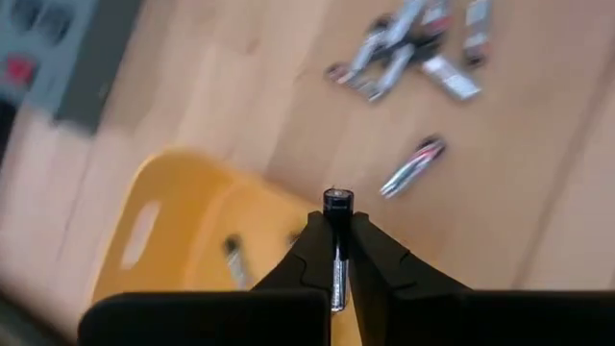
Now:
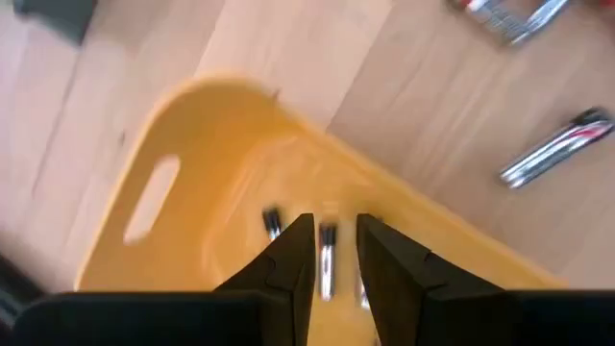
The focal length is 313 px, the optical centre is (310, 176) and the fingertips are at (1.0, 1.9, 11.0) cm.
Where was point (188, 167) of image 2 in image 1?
[166, 210]
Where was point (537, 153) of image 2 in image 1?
[401, 171]
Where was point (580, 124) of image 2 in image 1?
[423, 146]
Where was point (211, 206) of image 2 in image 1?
[188, 240]
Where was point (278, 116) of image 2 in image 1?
[220, 173]
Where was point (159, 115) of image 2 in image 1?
[139, 176]
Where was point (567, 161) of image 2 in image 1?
[424, 174]
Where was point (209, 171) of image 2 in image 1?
[181, 213]
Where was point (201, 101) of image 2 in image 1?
[165, 164]
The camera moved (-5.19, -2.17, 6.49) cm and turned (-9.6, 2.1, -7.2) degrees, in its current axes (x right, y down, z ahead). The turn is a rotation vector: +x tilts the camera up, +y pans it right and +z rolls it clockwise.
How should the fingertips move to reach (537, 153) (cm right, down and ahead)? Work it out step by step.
Same point in image 1: (401, 171)
Lens distortion: small
With the camera's turn undone = (401, 171) rotated by (9.6, -2.1, 7.2) degrees = (393, 129)
Shift in x = 393 - 537 = -144 px
Pixels from centre = 393 - 310 = 83 px
Depth = (focal length × move right - pixels from centre × move ahead) / shift = (313 × (-5.19) - 83 × 6.49) / (-144) = (-1624.47 - 538.67) / (-144) = -2163.14 / (-144) = 15.0 cm
Right of the camera ≈ 11.1 cm
Down from the camera ≈ -1.1 cm
From the fingertips = (right, down, depth) - fingertips = (11.1, -1.1, 15.0) - (1.0, 1.9, 11.0) = (10.1, -3.0, 4.0) cm
Is that point where the fingertips would close? no
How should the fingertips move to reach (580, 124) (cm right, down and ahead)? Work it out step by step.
Same point in image 1: (423, 146)
Lens distortion: small
With the camera's turn undone = (423, 146) rotated by (9.6, -2.1, 7.2) degrees = (419, 107)
Shift in x = 419 - 580 = -161 px
Pixels from centre = 419 - 310 = 109 px
Depth = (focal length × move right - pixels from centre × move ahead) / shift = (313 × (-5.19) - 109 × 6.49) / (-161) = (-1624.47 - 707.41) / (-161) = -2331.88 / (-161) = 14.5 cm
Right of the camera ≈ 12.7 cm
Down from the camera ≈ -2.4 cm
From the fingertips = (right, down, depth) - fingertips = (12.7, -2.4, 14.5) - (1.0, 1.9, 11.0) = (11.7, -4.3, 3.5) cm
Is that point where the fingertips would close? no
